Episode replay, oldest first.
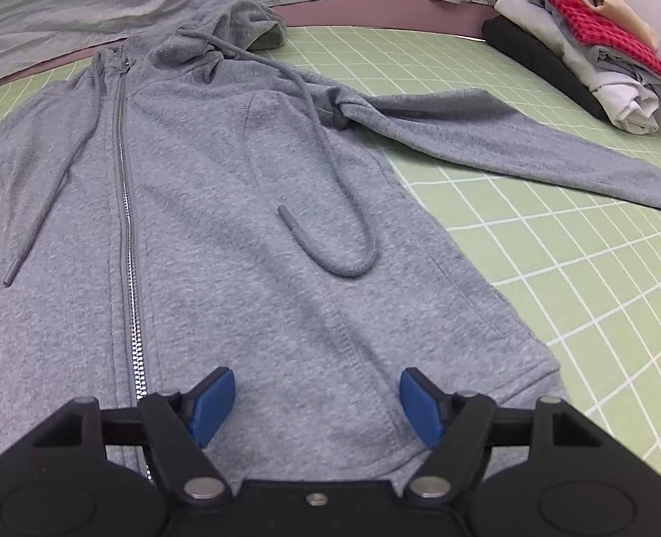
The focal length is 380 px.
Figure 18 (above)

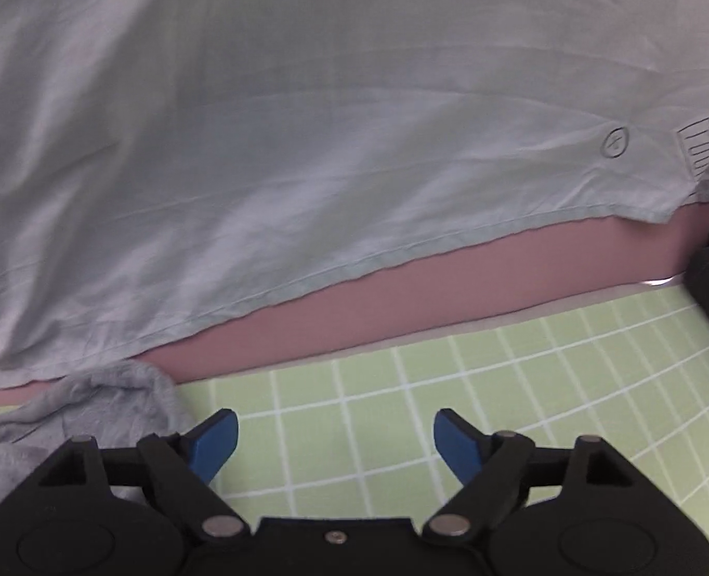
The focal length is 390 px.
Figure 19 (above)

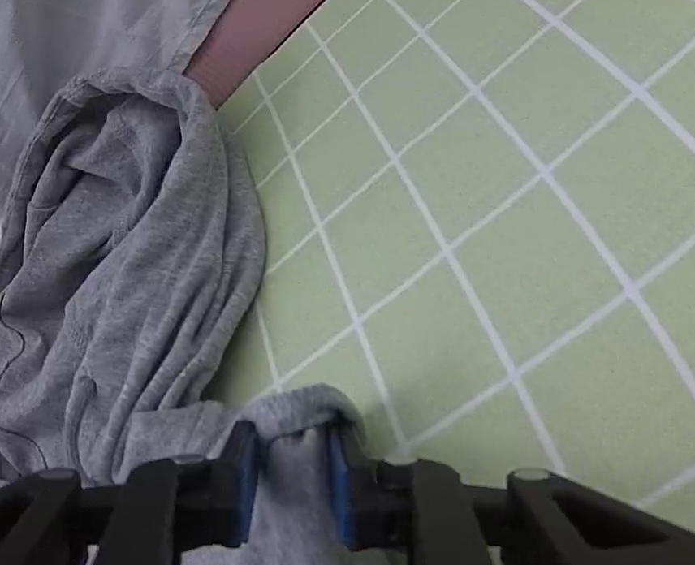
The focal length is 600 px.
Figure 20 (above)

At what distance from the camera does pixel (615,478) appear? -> 12.6cm
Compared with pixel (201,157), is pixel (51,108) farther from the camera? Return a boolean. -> true
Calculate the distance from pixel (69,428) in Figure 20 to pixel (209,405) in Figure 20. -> 6.5cm
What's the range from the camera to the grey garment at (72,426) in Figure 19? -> 17.6cm
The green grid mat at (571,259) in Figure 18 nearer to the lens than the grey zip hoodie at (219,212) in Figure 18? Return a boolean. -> false
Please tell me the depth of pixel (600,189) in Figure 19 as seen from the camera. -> 23.6cm
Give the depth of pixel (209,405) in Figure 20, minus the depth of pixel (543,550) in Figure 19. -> 15.6cm
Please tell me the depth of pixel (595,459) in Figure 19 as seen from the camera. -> 7.3cm
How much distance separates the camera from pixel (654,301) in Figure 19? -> 27.5cm
